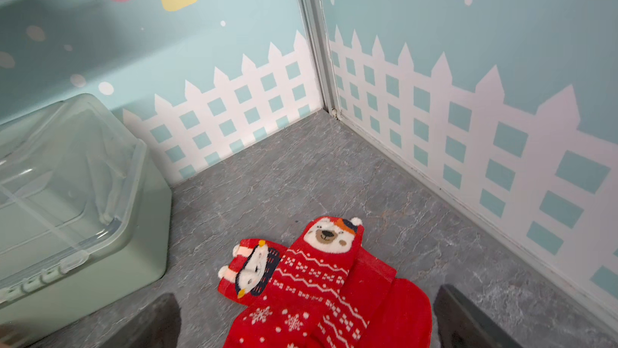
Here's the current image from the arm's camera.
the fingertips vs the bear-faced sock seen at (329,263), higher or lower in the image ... lower
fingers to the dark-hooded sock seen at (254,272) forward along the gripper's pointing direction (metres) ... 0.18
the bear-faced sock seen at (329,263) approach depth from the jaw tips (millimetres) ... 159
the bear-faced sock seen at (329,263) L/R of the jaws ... right
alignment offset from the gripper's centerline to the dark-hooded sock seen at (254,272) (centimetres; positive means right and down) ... -7, 17
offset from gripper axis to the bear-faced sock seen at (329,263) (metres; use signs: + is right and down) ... 0.03, 0.14
